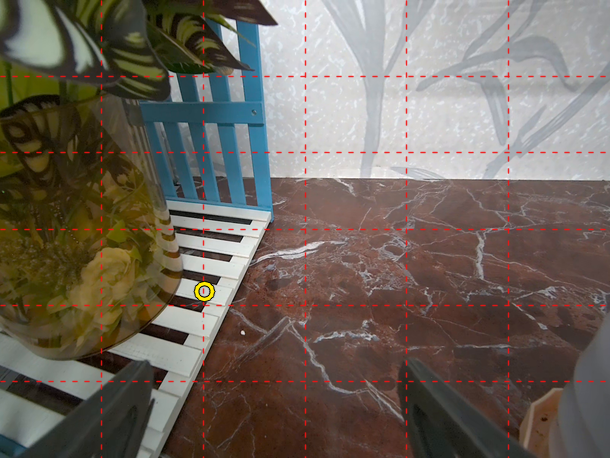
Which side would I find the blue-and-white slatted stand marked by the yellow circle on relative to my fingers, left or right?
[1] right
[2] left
[2] left
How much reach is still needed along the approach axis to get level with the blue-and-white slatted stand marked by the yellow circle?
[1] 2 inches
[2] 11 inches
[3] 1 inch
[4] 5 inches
[4] 5 inches
